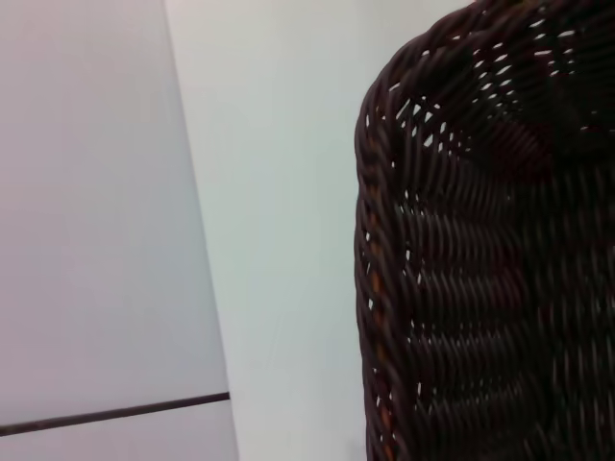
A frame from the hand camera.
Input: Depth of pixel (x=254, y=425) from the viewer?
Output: 13.1 inches
